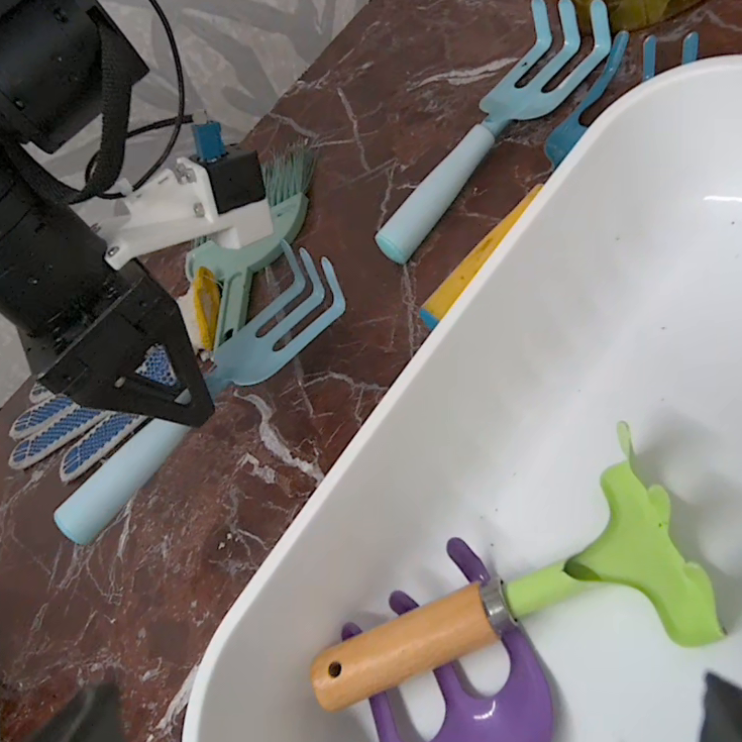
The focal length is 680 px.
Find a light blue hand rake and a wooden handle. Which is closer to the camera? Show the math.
Light blue hand rake: at (522, 98), depth: about 46.5 cm
Wooden handle: at (441, 632), depth: about 26.8 cm
Compare the depths: 26.8 < 46.5
Answer: wooden handle
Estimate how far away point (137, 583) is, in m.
0.411
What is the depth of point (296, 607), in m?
0.280
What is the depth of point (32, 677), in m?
0.412
